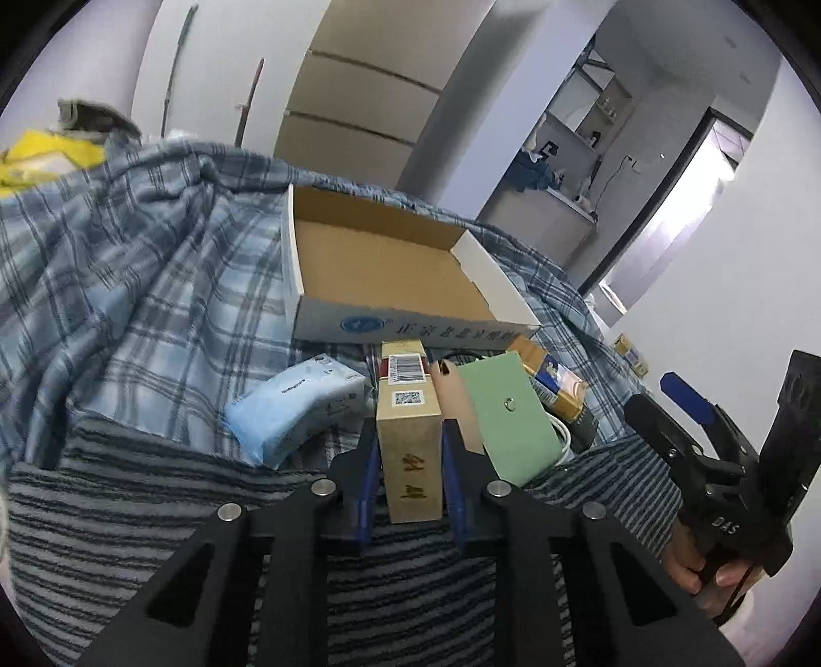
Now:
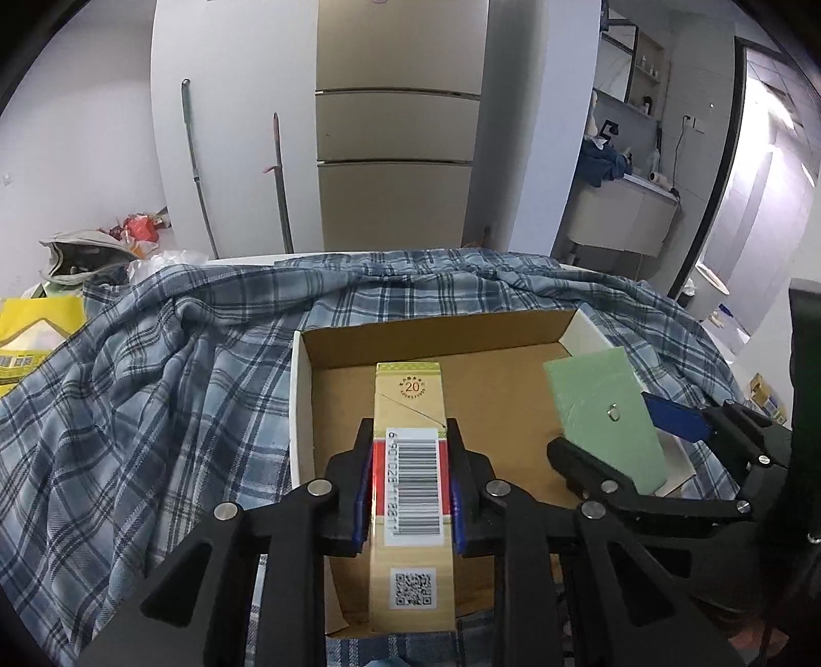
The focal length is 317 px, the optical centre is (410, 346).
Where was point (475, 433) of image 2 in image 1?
[387, 270]
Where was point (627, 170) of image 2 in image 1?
[553, 185]
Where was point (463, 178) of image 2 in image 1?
[402, 155]
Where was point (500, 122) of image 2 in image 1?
[451, 118]
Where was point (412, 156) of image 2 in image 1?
[366, 126]
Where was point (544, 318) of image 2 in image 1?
[442, 229]
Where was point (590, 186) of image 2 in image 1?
[514, 189]
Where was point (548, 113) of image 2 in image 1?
[496, 120]
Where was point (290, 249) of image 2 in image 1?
hidden
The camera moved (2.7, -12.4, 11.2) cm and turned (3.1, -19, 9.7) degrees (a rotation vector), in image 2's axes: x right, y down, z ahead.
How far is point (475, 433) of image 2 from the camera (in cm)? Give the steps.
In image 1: (387, 270)
Lens distortion: small
Corrected for the turn = (387, 270) rotated by (-3.1, 19, -9.7) degrees = (482, 282)
Shift in y = 282 - 433 = -151 px
Pixels from centre = 282 - 346 = -64 px
Depth = (focal length * move down - pixels from centre * move ahead) / shift = (317 * (-12.4) - (-64) * 11.2) / (-151) = (-3930.8 - (-716.8)) / (-151) = -3214 / (-151) = 21.3 cm
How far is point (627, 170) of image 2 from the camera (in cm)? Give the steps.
In image 1: (553, 185)
Lens distortion: too large to triangulate
Estimated depth ~ 102.1 cm
